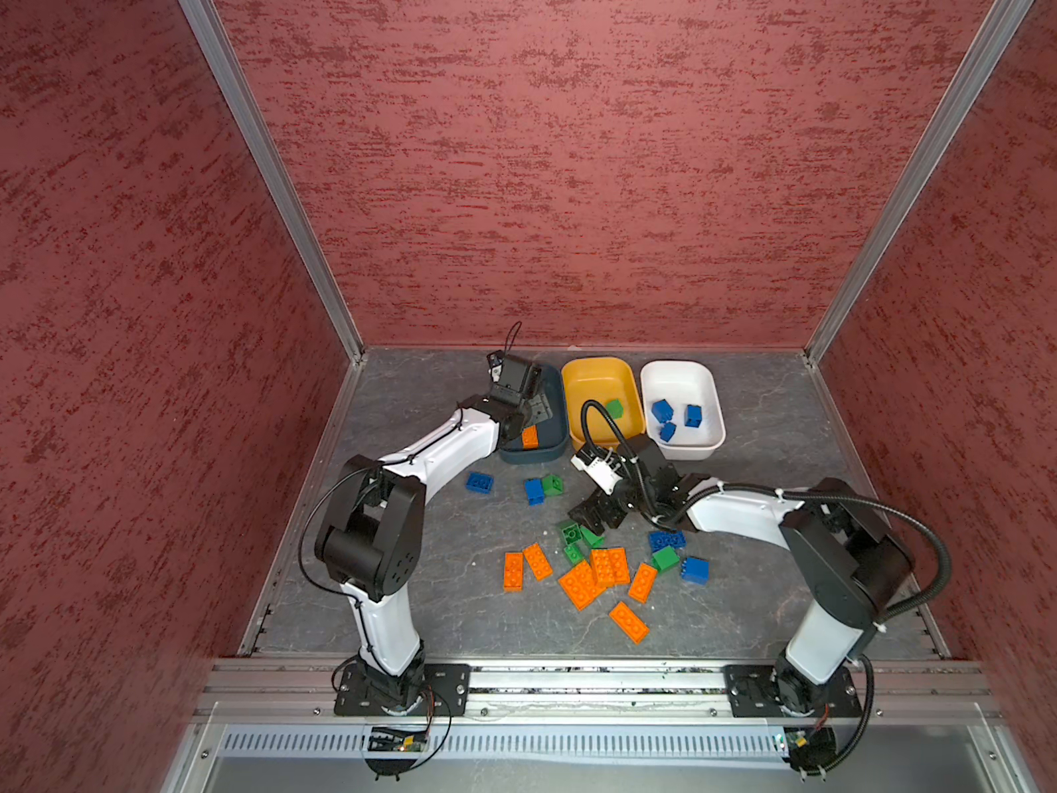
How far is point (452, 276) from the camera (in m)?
1.098
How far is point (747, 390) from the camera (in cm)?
115.9
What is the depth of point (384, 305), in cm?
117.8
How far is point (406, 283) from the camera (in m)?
1.120
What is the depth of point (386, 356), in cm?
123.5
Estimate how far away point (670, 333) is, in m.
1.230
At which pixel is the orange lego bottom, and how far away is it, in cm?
(633, 626), 81.8 cm
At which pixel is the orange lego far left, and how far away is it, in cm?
(512, 576), 86.5 cm
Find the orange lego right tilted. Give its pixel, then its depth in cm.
(643, 582), 86.6 cm
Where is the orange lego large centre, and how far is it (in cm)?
(581, 585), 86.3 cm
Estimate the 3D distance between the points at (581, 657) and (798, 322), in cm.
92.6
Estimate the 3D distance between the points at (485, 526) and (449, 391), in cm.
36.5
